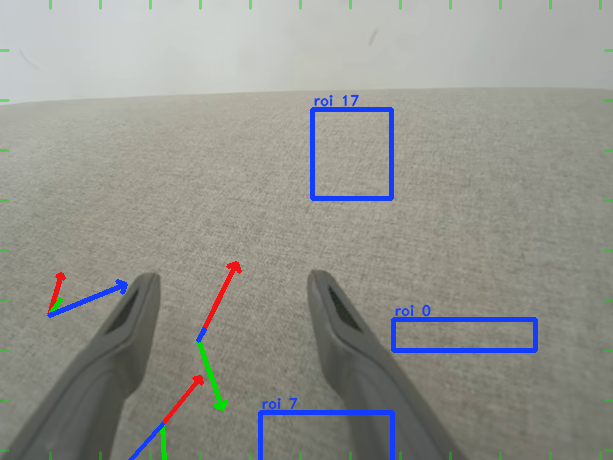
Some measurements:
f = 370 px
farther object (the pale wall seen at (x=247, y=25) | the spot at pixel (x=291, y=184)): the pale wall seen at (x=247, y=25)
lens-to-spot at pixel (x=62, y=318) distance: 12.3cm
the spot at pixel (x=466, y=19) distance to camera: 41.0cm
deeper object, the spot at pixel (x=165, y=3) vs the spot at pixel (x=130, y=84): the spot at pixel (x=130, y=84)
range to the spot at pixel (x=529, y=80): 42.6cm
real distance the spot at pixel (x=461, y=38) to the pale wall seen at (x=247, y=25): 23.9cm
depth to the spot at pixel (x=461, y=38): 42.1cm
